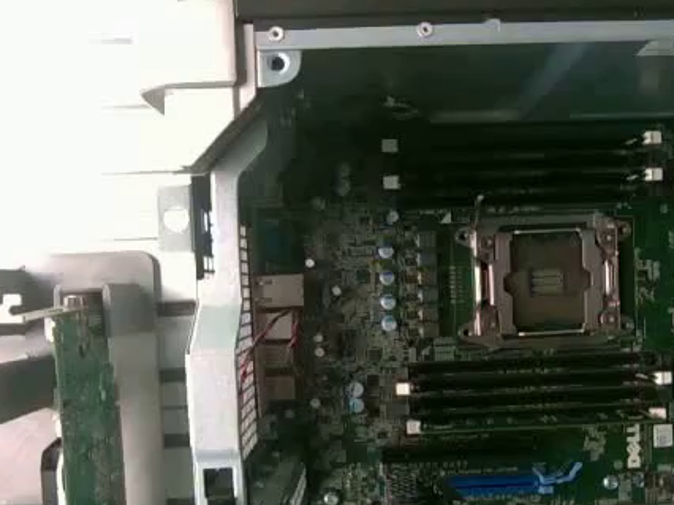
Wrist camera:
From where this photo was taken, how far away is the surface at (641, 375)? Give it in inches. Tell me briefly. Seen from the camera, the surface at (641, 375) lies at a depth of 13.4 in.
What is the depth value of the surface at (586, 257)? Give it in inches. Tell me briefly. In camera coordinates, the surface at (586, 257) has a depth of 13.7 in.
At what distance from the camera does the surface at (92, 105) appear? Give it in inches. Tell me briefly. The distance between the lens and the surface at (92, 105) is 15.5 in.
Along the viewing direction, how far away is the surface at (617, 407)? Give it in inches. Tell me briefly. The camera is separated from the surface at (617, 407) by 13.4 in.
